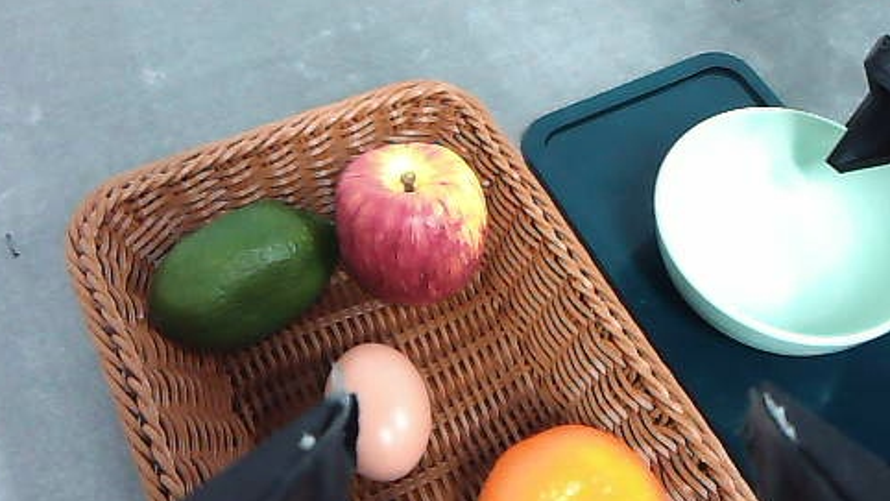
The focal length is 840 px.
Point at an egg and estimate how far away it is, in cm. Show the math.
Position in the image: (386, 385)
Edge pixels: (358, 345), (409, 472)
Span in the image = √((409 - 358)² + (472 - 345)²) = 137 px
Actual span ≈ 5.8 cm
Distance = focal length × actual span / span in the image = 840 × 5.8 / 137 = 35.6 cm
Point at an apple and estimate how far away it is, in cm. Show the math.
Position in the image: (412, 213)
Edge pixels: (411, 143), (411, 302)
Span in the image = 302 - 143 = 159 px
Actual span ≈ 7.4 cm
Distance = focal length × actual span / span in the image = 840 × 7.4 / 159 = 39.1 cm
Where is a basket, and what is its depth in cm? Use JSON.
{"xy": [534, 348], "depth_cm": 40.9}
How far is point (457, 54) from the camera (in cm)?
53.3
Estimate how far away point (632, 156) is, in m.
0.500
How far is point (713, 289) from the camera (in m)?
0.452
